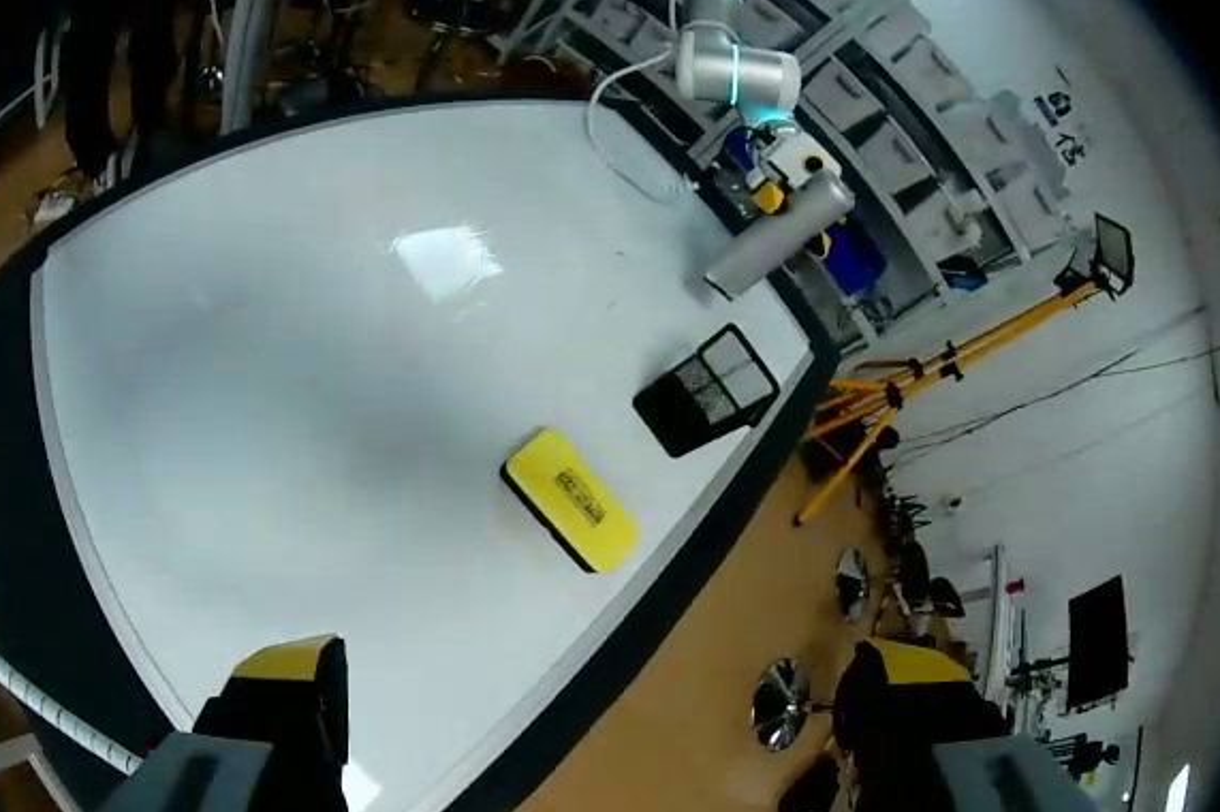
Q1. What's the eraser near (571, 498)'s width in inches? Roughly is fine.
A1. 2 in

Q2. What is the depth value of the holder near (708, 387) in inches? Roughly is fine.
A2. 14 in

Q3. How long is the holder near (708, 387) in actual size in inches? Roughly is fine.
A3. 5 in

Q4. I want to know how far the eraser near (571, 498) is from the holder near (708, 387). Answer in inches. Roughly is fine.
A4. 6 in

Q5. Determine the physical width of the holder near (708, 387). Answer in inches. Roughly is fine.
A5. 3 in

Q6. Need to know the nearer one: the eraser near (571, 498) or the probe near (780, 244).
A6. the eraser

Q7. Length of the eraser near (571, 498) (longest side) in inches? Roughly is fine.
A7. 5 in

